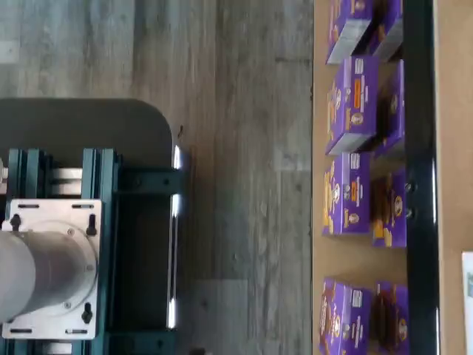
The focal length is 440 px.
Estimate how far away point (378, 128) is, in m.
0.887
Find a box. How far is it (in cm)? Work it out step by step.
Pixel: (347, 177)
Edges: (346, 153), (346, 233)
Size in the image = 233 - 153 = 80 px
Real size ≈ 13.4 cm
Depth = focal length × real size / size in the image = 440 × 13.4 / 80 = 73.7 cm
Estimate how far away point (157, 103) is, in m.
1.046
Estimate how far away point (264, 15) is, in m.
1.069
